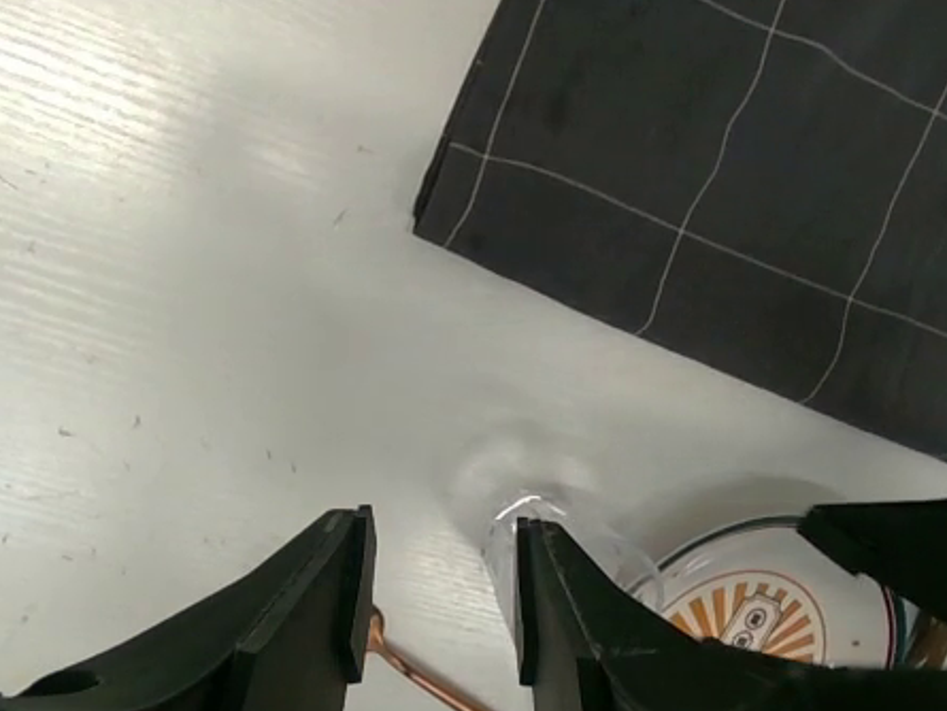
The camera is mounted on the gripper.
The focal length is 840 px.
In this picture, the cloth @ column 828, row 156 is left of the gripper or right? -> right
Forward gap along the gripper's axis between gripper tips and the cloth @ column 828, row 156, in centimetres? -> 24.4
